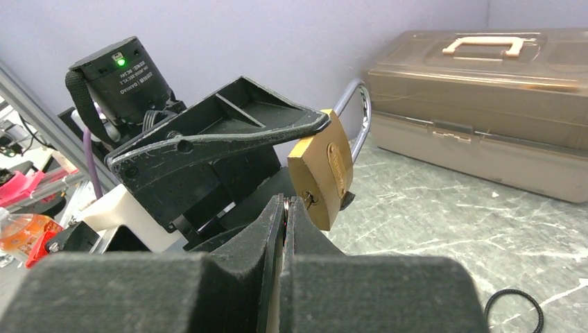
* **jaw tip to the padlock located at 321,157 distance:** 3.0 centimetres
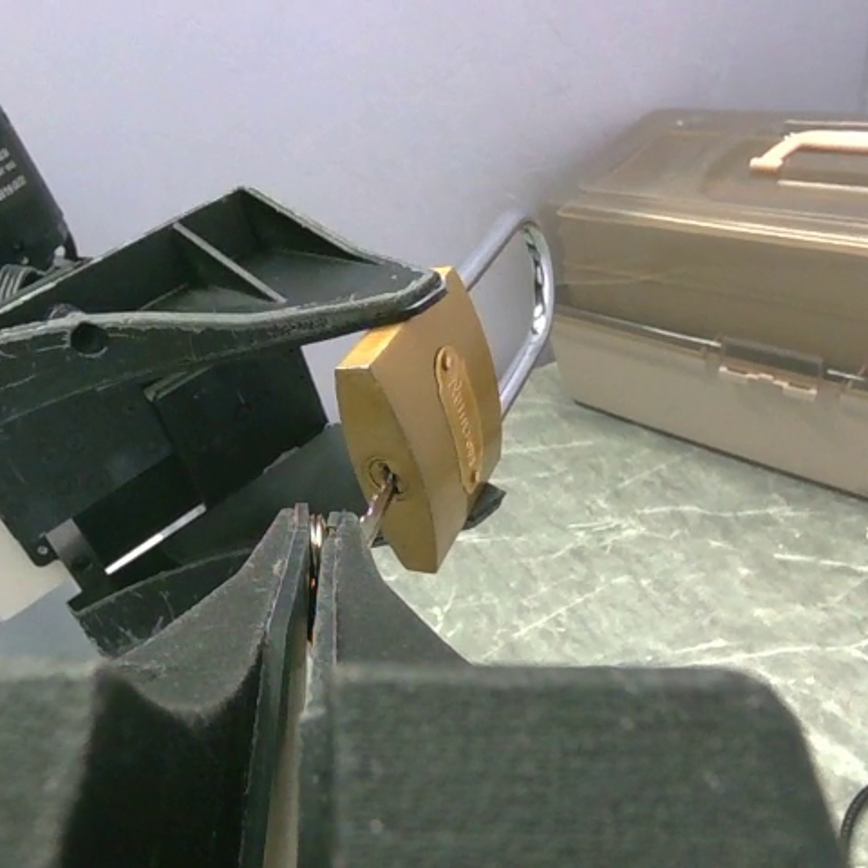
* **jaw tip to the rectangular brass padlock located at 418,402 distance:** 3.6 centimetres
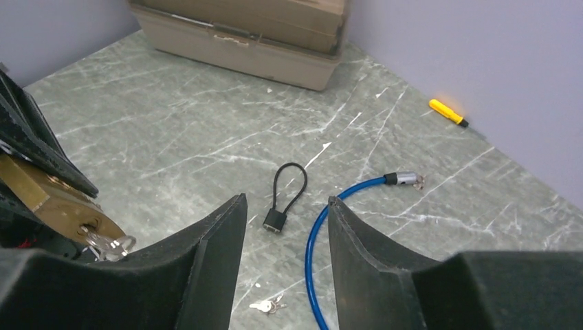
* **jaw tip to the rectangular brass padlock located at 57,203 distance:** 10.1 centimetres
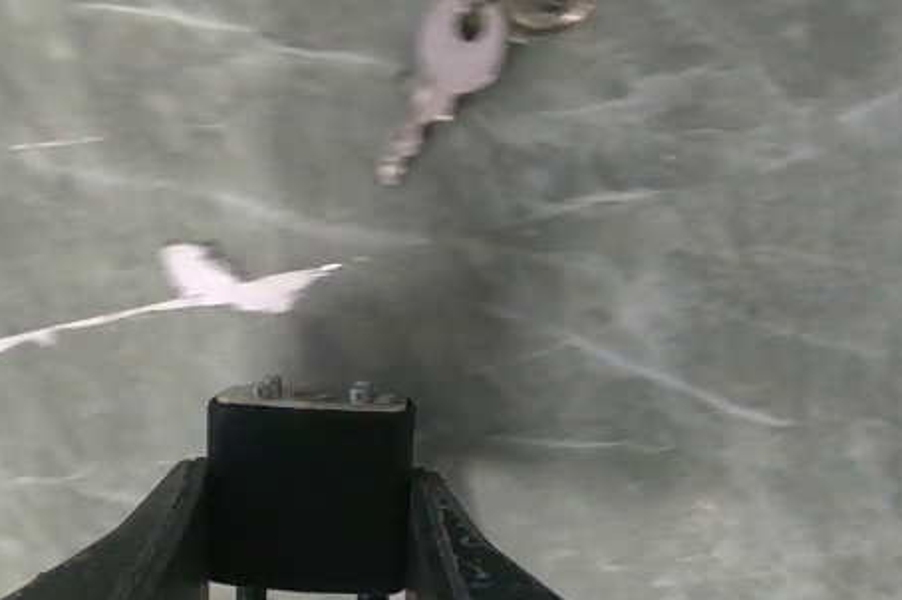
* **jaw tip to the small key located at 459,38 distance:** 7.7 centimetres
